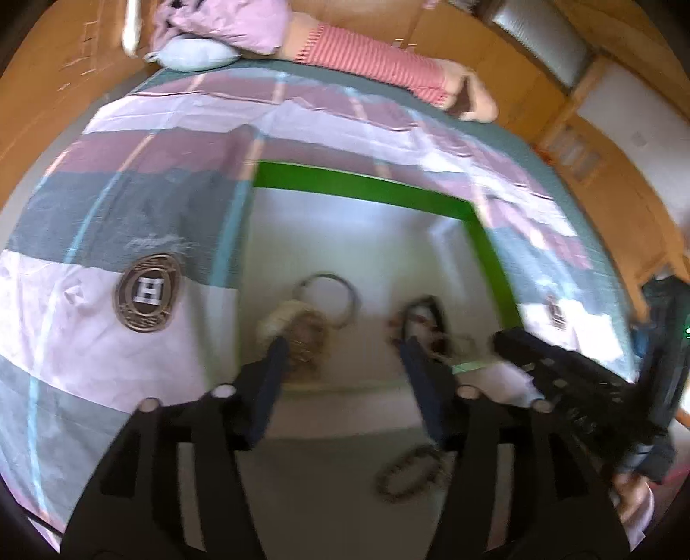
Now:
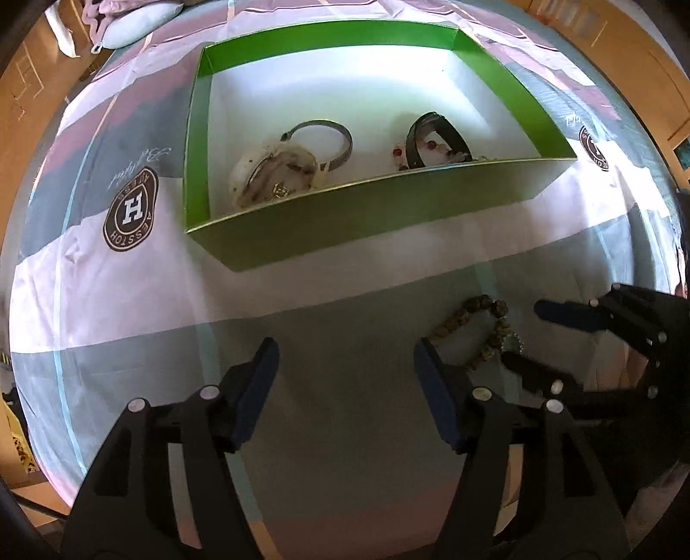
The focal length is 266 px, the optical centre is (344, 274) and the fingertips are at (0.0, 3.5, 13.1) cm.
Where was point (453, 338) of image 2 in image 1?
[402, 475]
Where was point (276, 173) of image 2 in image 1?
[296, 327]
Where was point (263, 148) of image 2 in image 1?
[294, 309]
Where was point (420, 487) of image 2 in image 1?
out of view
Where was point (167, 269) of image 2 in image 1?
[179, 372]
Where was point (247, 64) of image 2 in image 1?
[291, 190]
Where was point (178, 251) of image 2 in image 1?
[193, 361]
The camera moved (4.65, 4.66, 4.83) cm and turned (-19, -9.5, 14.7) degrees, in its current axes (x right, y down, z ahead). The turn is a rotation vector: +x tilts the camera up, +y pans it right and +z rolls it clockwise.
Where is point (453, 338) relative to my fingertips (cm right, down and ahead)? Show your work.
In image 1: (402, 475)
Lens distortion: too large to triangulate
Estimated depth ≈ 16.8 cm
Right of the camera ≈ 7.5 cm
Down from the camera ≈ 4.4 cm
Offset = (right, down, depth) − fingertips = (7.5, 4.4, 16.8) − (0.0, 3.5, 13.1) = (7.5, 0.9, 3.7) cm
Between the fingers? no
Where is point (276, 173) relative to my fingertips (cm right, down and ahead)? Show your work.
In image 1: (296, 327)
Lens distortion: too large to triangulate
Estimated depth ≈ 16.2 cm
Right of the camera ≈ -4.5 cm
Down from the camera ≈ -6.6 cm
Offset = (right, down, depth) − fingertips = (-4.5, -6.6, 16.2) − (0.0, 3.5, 13.1) = (-4.5, -10.1, 3.1) cm
Between the fingers? no
